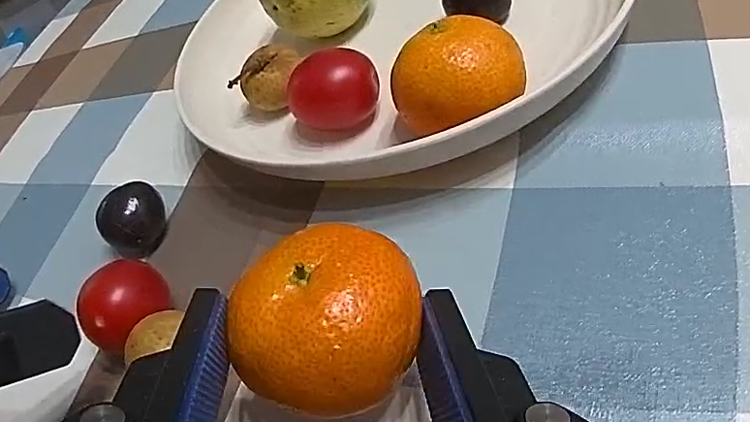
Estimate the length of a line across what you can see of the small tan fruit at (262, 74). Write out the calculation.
True size ≈ 2.5 cm
Edges: (254, 108), (271, 45)
Size in pixels = √((271 − 254)² + (108 − 45)²) = 65 px
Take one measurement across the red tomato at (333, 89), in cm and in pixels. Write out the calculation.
True size ≈ 2.8 cm
Edges: (333, 48), (333, 130)
Size in pixels = 130 − 48 = 82 px
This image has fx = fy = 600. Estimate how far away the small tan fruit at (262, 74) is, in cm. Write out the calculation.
Depth = focal length × true size / size in pixels = 600 × 2.5 / 65 = 23.1 cm
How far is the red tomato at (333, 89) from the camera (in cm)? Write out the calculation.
Depth = focal length × true size / size in pixels = 600 × 2.8 / 82 = 20.5 cm
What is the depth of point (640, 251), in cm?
13.8
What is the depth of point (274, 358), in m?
0.105
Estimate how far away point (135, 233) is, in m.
0.210
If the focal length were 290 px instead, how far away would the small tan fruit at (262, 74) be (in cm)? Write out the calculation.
Depth = focal length × true size / size in pixels = 290 × 2.5 / 65 = 11.2 cm
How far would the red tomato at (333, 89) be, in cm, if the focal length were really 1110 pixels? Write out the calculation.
Depth = focal length × true size / size in pixels = 1110 × 2.8 / 82 = 37.9 cm
